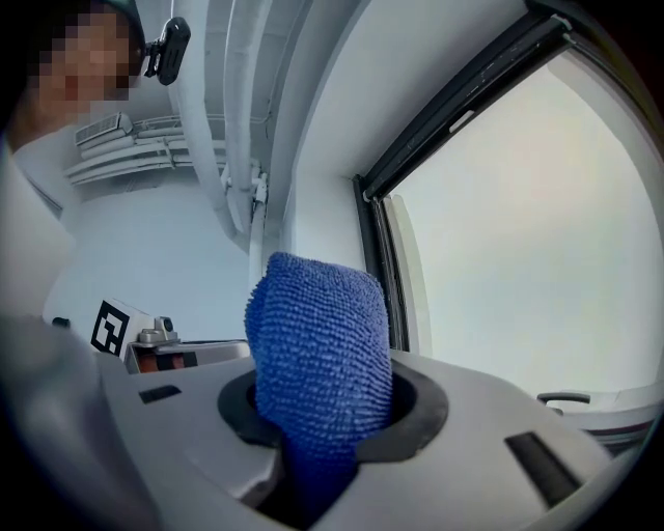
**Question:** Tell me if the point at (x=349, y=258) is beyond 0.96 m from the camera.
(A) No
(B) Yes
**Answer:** (A)

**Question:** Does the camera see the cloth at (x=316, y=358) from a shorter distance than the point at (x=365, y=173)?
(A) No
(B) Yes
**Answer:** (B)

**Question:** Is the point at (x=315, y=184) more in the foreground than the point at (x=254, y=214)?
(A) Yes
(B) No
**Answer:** (A)

